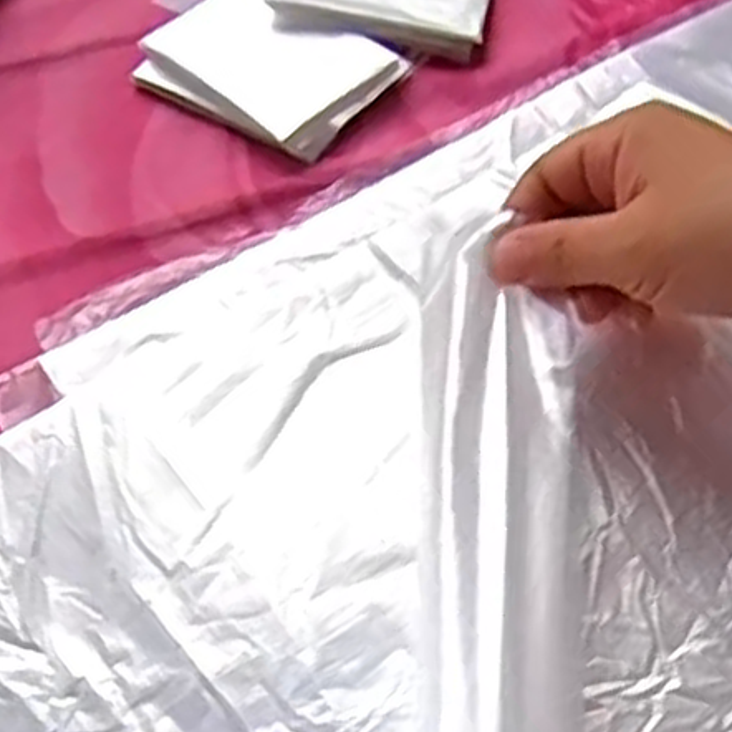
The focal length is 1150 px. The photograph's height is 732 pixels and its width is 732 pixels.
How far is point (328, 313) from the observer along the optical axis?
0.392 meters

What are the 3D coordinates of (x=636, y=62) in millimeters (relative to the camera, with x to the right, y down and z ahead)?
(105, -118, 446)

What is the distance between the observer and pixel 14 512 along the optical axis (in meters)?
0.359

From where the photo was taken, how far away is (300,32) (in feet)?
1.503

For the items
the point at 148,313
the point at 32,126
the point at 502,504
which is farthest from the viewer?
the point at 32,126

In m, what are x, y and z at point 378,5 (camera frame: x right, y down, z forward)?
(0.005, -0.142, 0.460)

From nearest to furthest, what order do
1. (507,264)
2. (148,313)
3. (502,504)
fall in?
1. (502,504)
2. (507,264)
3. (148,313)

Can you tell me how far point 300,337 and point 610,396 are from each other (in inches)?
4.12

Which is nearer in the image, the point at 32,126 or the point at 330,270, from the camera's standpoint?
the point at 330,270

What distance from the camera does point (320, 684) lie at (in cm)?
32.5

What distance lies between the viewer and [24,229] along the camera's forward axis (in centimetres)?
42.2

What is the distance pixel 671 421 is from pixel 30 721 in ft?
0.696

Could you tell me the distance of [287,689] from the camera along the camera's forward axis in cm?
32.5

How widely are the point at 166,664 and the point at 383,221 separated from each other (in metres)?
0.173

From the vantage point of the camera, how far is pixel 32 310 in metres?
0.403

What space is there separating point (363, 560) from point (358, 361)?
0.232ft

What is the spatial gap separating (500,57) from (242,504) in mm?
214

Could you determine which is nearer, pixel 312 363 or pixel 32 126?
pixel 312 363

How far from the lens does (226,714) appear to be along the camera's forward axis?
0.322m

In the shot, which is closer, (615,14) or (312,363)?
(312,363)

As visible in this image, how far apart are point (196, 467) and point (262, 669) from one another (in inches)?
2.74

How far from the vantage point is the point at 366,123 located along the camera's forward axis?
1.459 ft

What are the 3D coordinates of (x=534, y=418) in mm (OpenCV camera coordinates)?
(49, 15, 333)
